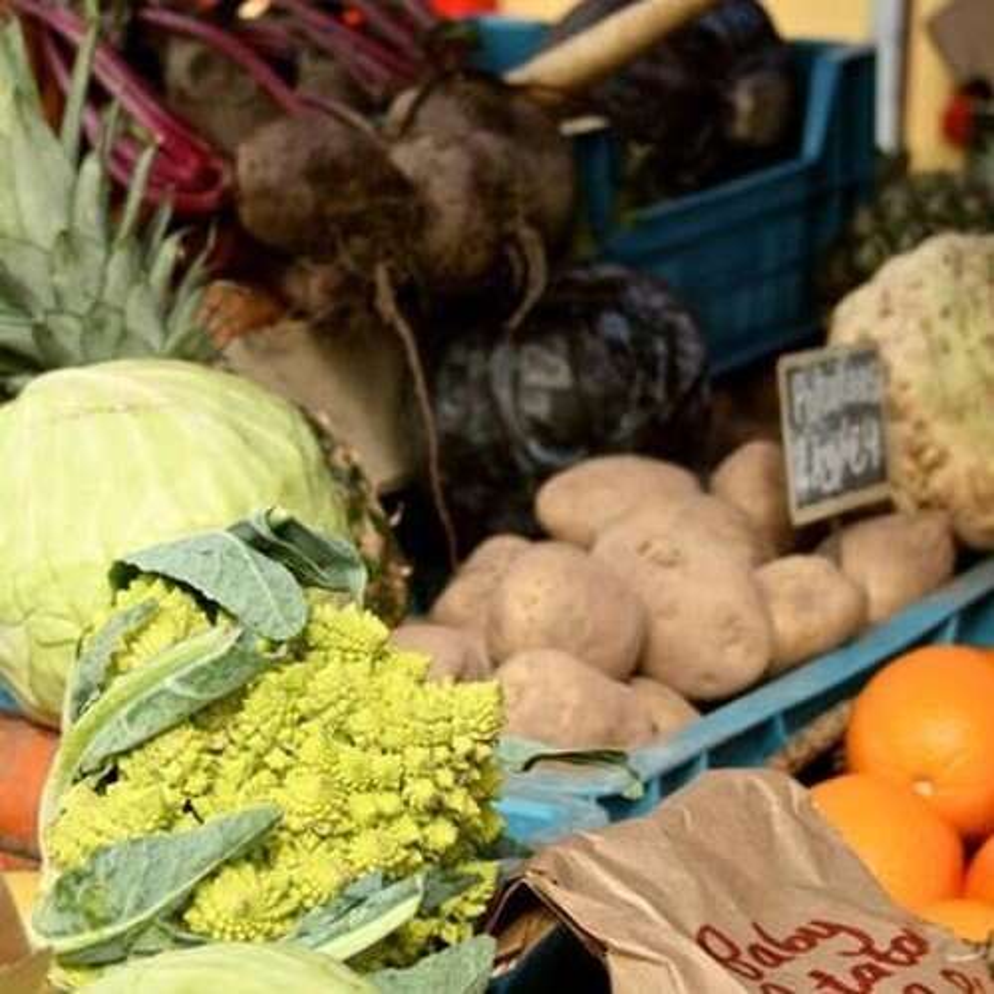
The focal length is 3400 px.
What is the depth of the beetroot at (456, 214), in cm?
176.6
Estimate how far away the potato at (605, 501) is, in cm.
170.4
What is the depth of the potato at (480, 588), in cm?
165.9
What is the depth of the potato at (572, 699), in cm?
153.8
